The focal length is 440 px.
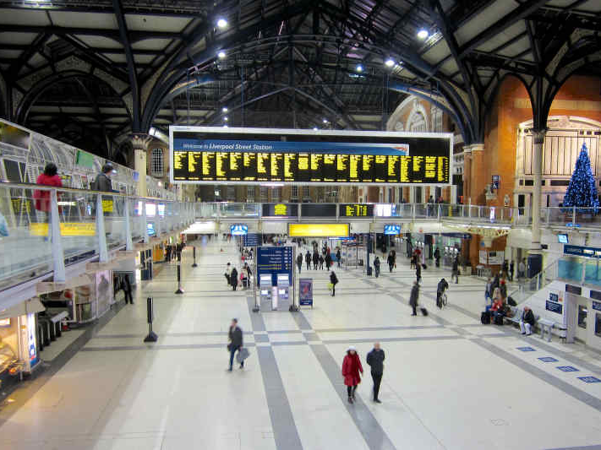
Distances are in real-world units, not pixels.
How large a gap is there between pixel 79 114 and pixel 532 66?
34.1 metres

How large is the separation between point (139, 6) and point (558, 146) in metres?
25.5

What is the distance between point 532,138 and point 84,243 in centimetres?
2905

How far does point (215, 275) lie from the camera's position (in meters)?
28.4

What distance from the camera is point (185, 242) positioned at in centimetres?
5297

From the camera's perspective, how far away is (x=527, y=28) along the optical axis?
65.3ft

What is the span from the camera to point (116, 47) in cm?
2195

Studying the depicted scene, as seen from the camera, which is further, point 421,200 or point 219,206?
point 421,200

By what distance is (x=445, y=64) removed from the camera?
2663cm

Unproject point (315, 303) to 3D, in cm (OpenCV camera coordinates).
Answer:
(71, 360, 2013)

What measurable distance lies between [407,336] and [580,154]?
54.0ft

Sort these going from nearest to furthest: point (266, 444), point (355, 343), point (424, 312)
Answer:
point (266, 444) < point (355, 343) < point (424, 312)

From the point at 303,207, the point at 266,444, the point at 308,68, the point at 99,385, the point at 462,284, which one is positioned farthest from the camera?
the point at 308,68

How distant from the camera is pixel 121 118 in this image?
131 ft

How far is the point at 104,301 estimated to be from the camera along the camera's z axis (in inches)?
717

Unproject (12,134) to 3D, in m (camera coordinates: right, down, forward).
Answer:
(-6.63, -2.08, 10.37)

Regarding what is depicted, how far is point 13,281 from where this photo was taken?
14.1 feet

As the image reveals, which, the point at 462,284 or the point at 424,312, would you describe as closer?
the point at 424,312

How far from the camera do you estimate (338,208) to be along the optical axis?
2148 centimetres

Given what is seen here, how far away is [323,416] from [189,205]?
12.0 m

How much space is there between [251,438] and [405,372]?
498cm

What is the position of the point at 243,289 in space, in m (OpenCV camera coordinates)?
(-3.08, 3.46, 23.81)
